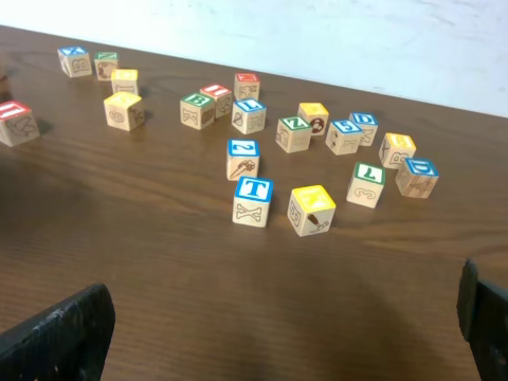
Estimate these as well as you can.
Operator: To place a cup beside the cube seen at (418,174) on the side away from the block seen at (310,205), should it go left or right of the cube seen at (418,174) in the image?
Robot: right
Operator: If this photo were mirrored horizontally, would the cube seen at (418,174) appear to the left or right of the block seen at (310,205)?
Robot: left
